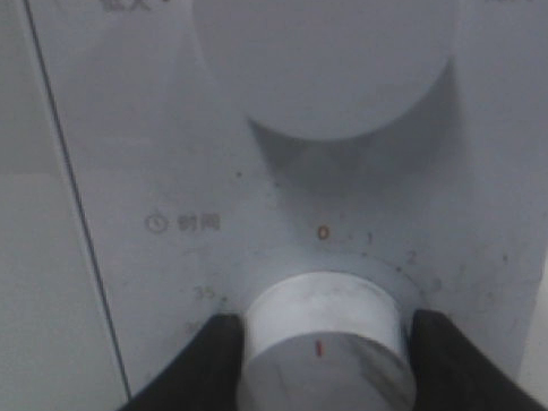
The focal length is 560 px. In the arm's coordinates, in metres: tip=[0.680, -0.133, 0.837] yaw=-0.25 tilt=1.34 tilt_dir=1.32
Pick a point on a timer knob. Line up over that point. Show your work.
Timer knob: at (322, 353)
Going straight down, the gripper lands at: (322, 353)
Gap right in the image ≈ -0.001 m
Gap up in the image ≈ -0.009 m
Image right, in the arm's axes = (cos(yaw), sin(yaw)) = (cos(-0.25), sin(-0.25)) = (0.969, -0.247)
Image up, in the arm's axes = (-sin(yaw), cos(yaw)) = (0.247, 0.969)
Move = gap right × image right + gap up × image up = -0.001 × (0.969, -0.247) + (-0.009) × (0.247, 0.969) = (-0.003, -0.008) m
Goal = tip + move = (0.680, -0.133) + (-0.003, -0.008) = (0.677, -0.141) m
Distance to move = √((-0.003)² + (-0.008)²) = 0.009 m
Already lined up (within 0.02 m)? 0.009 < 0.02, so yes
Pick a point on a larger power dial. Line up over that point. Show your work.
Larger power dial: at (327, 36)
Going straight down, the gripper lands at: (322, 353)
Gap right in the image ≈ -0.002 m
Gap up in the image ≈ -0.004 m
Image right, in the arm's axes = (cos(yaw), sin(yaw)) = (cos(-0.25), sin(-0.25)) = (0.969, -0.247)
Image up, in the arm's axes = (-sin(yaw), cos(yaw)) = (0.247, 0.969)
Move = gap right × image right + gap up × image up = -0.002 × (0.969, -0.247) + (-0.004) × (0.247, 0.969) = (-0.003, -0.003) m
Goal = tip + move = (0.680, -0.133) + (-0.003, -0.003) = (0.677, -0.136) m
Distance to move = √((-0.003)² + (-0.003)²) = 0.004 m
Already lined up (within 0.02 m)? 0.004 < 0.02, so yes
